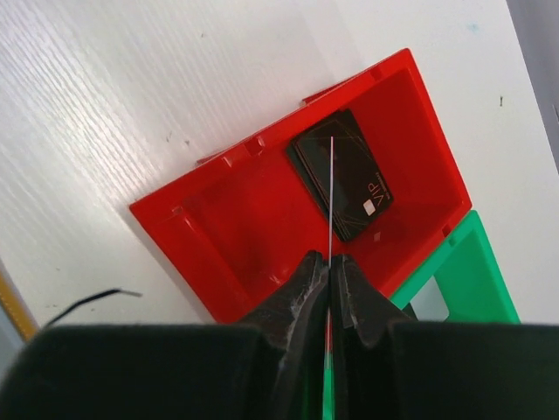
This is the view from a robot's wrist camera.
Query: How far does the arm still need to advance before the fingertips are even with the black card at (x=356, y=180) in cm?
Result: 12.2
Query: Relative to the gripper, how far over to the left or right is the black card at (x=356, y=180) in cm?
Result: right 1.9
